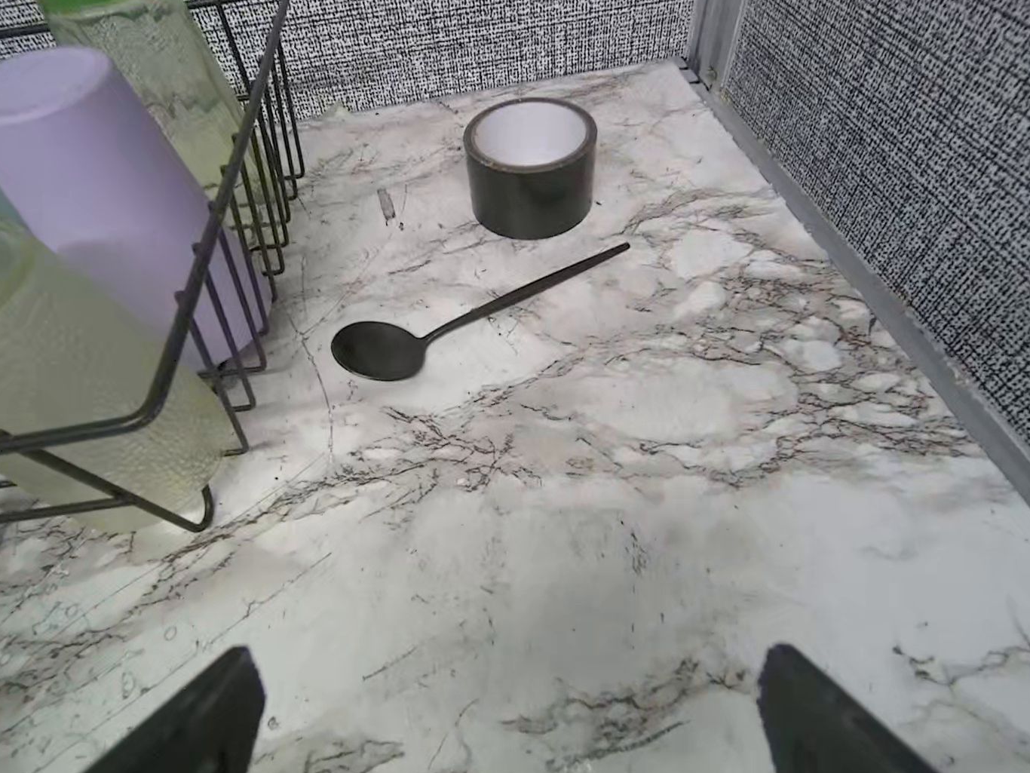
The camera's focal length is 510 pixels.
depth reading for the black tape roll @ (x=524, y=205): 342 mm.
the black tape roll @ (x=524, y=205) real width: 84 mm.
